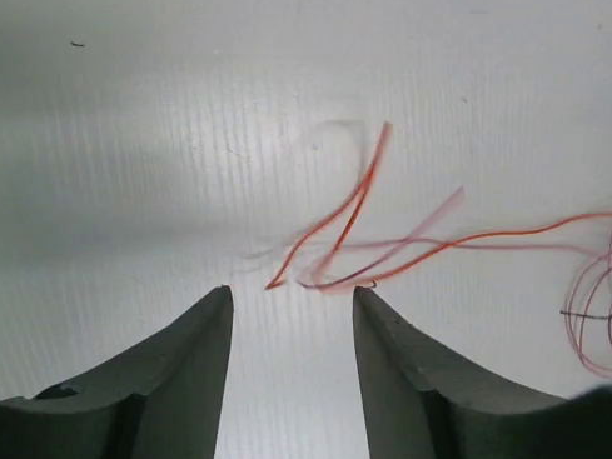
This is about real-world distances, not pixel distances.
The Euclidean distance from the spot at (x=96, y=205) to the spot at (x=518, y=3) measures 230 mm.
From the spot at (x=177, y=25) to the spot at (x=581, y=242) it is 258 mm.
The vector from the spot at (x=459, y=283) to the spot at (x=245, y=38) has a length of 168 mm.
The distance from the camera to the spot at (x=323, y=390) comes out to 254 mm.
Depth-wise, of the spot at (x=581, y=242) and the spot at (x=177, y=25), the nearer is the spot at (x=177, y=25).
